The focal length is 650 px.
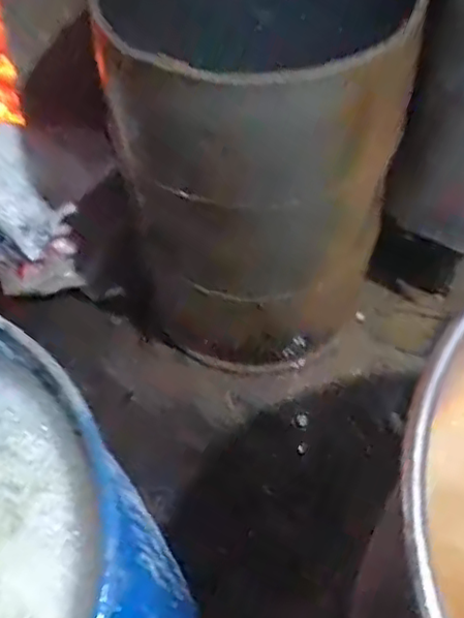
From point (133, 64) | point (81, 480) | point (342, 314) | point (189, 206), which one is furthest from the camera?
point (342, 314)

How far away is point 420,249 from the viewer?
5.152ft

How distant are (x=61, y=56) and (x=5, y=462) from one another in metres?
1.183

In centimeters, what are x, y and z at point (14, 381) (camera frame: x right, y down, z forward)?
(-21.1, 7.1, 63.7)

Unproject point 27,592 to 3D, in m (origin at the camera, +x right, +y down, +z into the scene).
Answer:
(-0.170, 0.235, 0.540)

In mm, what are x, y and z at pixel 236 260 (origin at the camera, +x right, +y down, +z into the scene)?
(9, -108, 1470)

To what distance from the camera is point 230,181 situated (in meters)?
1.309

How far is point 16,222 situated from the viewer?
1.286 meters

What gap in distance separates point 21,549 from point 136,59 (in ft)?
2.573

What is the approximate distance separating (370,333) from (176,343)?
0.477 meters

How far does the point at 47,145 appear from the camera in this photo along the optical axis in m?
1.682

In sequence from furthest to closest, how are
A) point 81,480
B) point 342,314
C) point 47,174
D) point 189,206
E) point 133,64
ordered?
point 47,174 > point 342,314 > point 189,206 > point 133,64 > point 81,480

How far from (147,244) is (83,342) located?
1.226ft

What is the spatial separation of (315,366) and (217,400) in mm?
256

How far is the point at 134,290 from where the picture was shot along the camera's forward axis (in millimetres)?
1598

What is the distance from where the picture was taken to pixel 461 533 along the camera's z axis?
30.11 inches

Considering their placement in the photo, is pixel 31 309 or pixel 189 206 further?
pixel 31 309

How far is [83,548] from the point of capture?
0.548 m

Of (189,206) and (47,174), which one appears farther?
(47,174)

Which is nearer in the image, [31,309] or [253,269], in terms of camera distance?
[253,269]

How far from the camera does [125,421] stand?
168.2 centimetres

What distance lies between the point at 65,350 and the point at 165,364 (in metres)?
0.301

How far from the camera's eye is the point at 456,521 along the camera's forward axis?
771 mm
